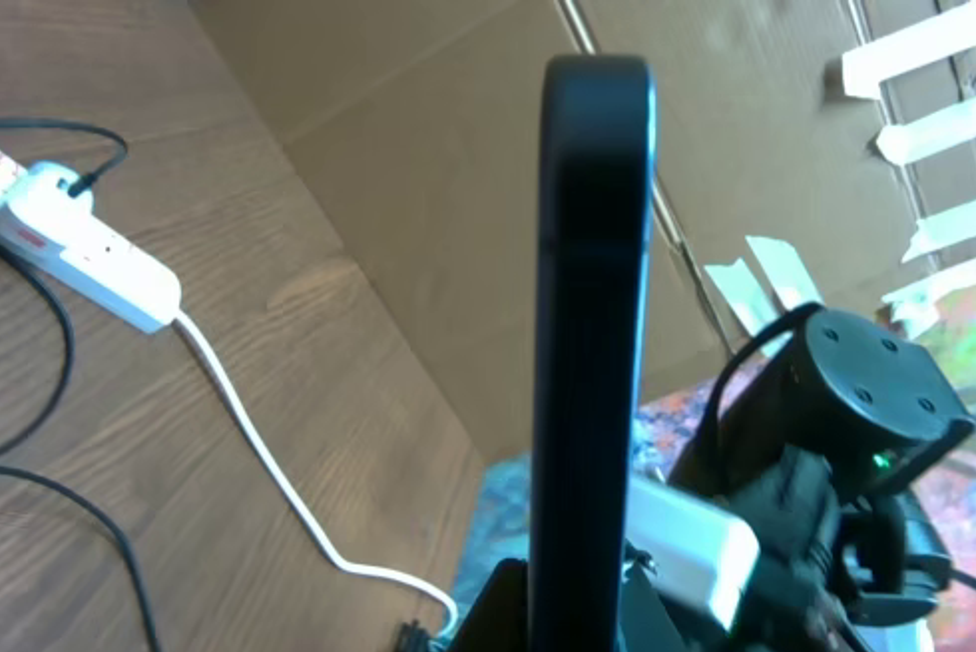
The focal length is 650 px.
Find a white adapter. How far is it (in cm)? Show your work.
Pixel: (44, 226)
Endpoints: (11, 190), (180, 303)
Size in the image = √((180 − 11)² + (303 − 190)²) = 203 px
Physical size ≈ 15.3 cm
Distance = focal length × physical size / size in the image = 650 × 15.3 / 203 = 49.0 cm
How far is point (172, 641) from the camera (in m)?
0.479
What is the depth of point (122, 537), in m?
0.474
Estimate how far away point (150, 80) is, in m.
0.719
